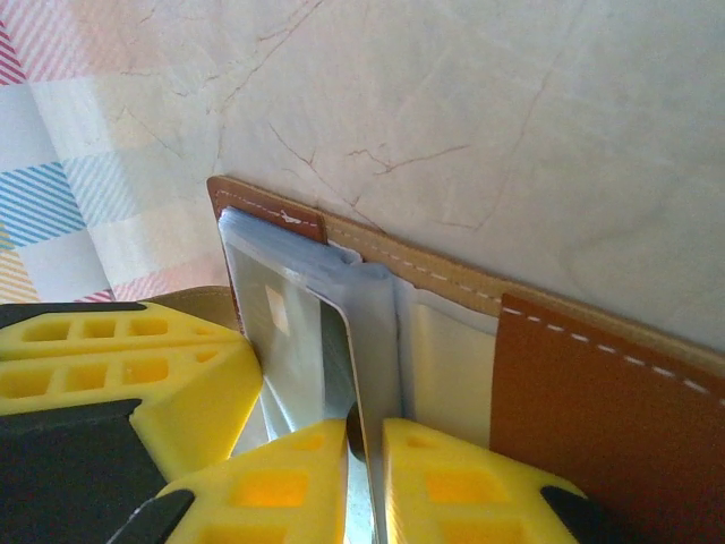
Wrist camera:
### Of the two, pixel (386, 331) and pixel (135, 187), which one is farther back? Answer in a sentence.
Of pixel (386, 331) and pixel (135, 187), the more distant from the viewpoint is pixel (135, 187).

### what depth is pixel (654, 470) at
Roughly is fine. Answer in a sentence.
From the look of it, pixel (654, 470) is 5 cm from the camera.

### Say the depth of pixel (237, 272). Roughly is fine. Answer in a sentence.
The estimated depth of pixel (237, 272) from the camera is 12 cm.

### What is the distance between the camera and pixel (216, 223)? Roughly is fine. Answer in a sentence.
From the look of it, pixel (216, 223) is 15 cm from the camera.

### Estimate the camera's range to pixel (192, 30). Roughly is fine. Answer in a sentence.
From the look of it, pixel (192, 30) is 11 cm from the camera.

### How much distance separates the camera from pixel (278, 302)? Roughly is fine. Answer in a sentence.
The range from the camera to pixel (278, 302) is 10 cm.

